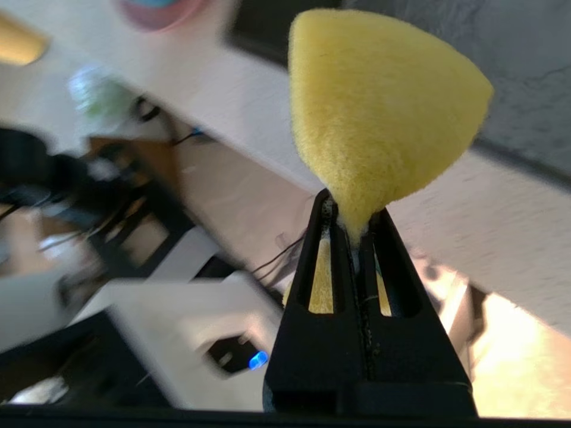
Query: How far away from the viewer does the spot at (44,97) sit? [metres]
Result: The spot at (44,97) sits about 2.483m away.
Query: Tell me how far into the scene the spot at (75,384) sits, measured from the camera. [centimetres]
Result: Depth: 22.8cm.
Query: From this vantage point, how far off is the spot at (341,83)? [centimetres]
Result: Depth: 10.0cm.
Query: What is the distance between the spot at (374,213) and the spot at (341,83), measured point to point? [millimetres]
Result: 37mm
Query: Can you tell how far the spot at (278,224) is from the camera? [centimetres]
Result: Roughly 151.4cm from the viewpoint.
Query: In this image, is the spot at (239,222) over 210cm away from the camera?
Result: nope
